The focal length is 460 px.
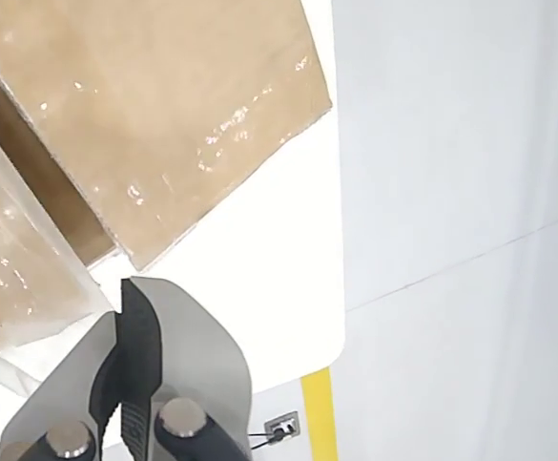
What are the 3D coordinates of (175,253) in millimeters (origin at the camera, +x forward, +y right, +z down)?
(391, -88, 23)

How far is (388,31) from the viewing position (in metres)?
1.113

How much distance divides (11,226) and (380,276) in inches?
52.01

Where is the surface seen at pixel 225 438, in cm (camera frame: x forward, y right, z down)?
(7.3, -0.8, 3.5)

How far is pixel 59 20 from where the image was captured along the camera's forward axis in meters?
0.139

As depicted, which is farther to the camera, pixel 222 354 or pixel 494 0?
pixel 494 0

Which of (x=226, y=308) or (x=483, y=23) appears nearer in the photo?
(x=226, y=308)

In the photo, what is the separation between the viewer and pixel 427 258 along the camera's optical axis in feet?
4.798

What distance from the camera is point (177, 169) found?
6.95 inches

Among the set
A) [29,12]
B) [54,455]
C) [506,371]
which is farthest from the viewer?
[506,371]

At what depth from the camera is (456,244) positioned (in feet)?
4.894

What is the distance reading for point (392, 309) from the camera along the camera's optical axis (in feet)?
4.899

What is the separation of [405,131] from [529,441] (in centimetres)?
174.2

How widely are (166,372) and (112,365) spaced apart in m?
0.021

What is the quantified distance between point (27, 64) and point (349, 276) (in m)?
1.268

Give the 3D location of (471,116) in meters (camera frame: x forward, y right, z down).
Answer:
(1.318, 0.462, -0.268)

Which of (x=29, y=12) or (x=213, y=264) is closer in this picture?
(x=29, y=12)

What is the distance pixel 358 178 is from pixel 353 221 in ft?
0.392

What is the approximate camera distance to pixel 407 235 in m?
1.391

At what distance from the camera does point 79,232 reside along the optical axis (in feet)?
0.646

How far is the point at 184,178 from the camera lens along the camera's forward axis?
0.588 ft

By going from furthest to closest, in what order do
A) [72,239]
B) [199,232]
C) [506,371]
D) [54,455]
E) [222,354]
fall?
1. [506,371]
2. [199,232]
3. [72,239]
4. [222,354]
5. [54,455]

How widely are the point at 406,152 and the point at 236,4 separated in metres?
1.141
